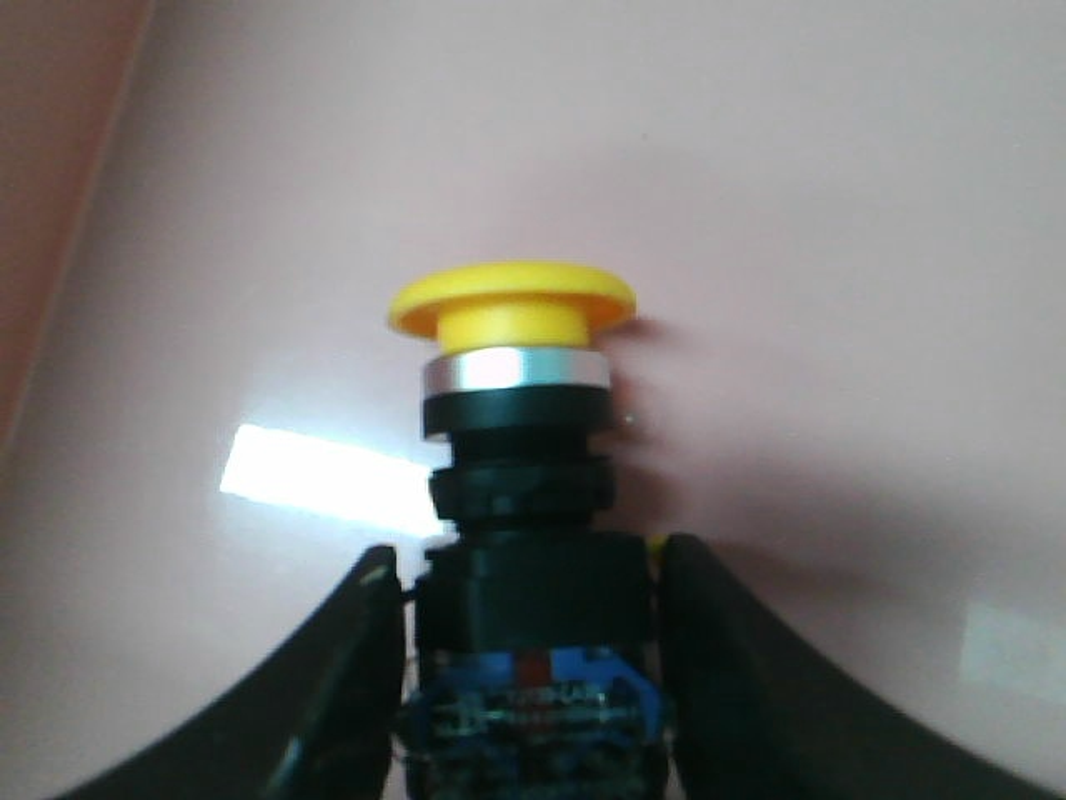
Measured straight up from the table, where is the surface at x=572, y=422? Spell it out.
four centimetres

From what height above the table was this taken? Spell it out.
fifteen centimetres

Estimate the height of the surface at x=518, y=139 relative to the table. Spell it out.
zero centimetres

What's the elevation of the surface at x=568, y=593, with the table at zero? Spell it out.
five centimetres

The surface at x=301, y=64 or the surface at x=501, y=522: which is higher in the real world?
the surface at x=501, y=522

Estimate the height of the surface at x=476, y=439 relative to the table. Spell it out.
four centimetres

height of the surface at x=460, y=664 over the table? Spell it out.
five centimetres

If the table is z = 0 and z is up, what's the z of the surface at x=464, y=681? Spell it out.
five centimetres

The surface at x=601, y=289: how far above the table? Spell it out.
four centimetres

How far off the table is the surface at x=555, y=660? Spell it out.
five centimetres

